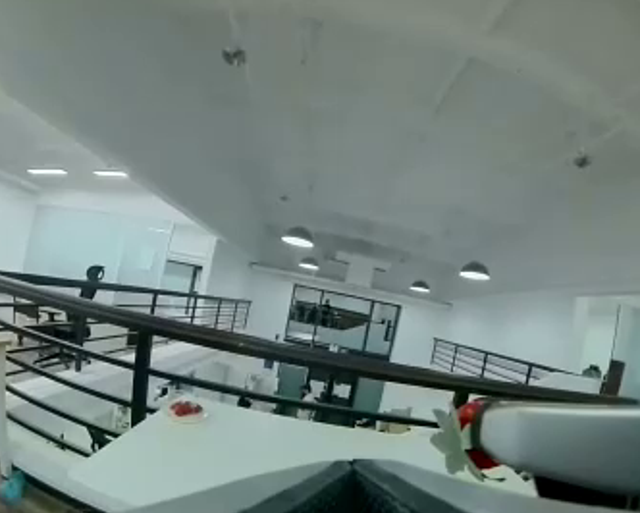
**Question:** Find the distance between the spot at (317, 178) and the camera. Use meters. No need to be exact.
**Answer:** Roughly 5.24 meters.

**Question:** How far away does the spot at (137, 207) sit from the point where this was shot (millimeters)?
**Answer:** 5887 millimeters.

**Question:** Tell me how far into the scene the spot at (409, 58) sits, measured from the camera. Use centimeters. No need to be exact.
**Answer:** Approximately 275 centimeters.

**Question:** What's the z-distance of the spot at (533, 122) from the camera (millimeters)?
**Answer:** The spot at (533, 122) sits about 2803 millimeters away.

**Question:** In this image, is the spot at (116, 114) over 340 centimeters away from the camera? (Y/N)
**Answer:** N.

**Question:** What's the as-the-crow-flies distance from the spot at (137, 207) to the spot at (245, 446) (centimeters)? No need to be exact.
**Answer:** That's roughly 655 centimeters.

